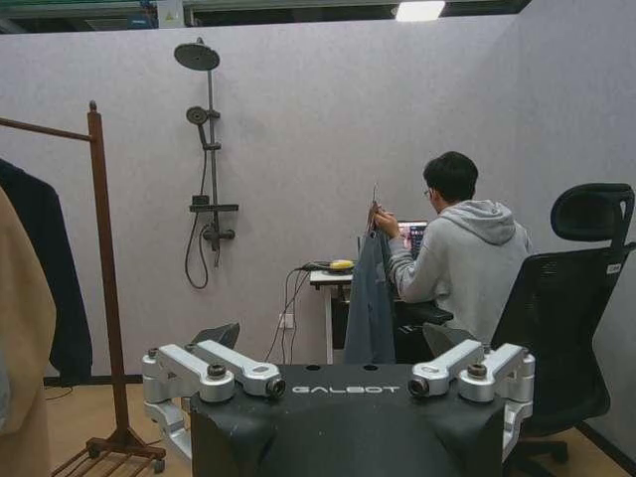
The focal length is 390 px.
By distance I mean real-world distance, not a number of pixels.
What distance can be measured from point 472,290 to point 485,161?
1.276m

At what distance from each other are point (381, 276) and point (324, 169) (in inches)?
41.22

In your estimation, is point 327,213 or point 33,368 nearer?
point 33,368

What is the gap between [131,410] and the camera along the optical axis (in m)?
2.148

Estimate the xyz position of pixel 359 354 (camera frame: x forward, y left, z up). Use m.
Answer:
(1.429, -0.164, -0.415)

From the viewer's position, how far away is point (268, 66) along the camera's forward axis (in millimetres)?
2301

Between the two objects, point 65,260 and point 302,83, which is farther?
point 302,83

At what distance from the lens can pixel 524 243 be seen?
1392 mm

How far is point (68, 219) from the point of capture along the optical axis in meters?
2.429

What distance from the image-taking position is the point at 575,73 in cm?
176.6

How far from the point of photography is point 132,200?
7.854 ft

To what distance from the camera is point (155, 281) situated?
95.77 inches

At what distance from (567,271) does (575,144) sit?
96.0cm

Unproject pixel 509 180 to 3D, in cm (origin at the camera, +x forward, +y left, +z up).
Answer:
(231.7, -116.3, 36.4)

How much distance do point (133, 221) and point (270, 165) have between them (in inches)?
36.25

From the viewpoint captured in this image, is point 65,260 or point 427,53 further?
point 427,53

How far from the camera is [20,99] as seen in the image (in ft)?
7.807

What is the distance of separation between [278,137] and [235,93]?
0.368m

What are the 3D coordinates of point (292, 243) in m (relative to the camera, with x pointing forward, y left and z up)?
(2.390, 0.133, -0.017)

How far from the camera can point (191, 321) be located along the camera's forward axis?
2.449m

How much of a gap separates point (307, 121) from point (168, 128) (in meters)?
0.844
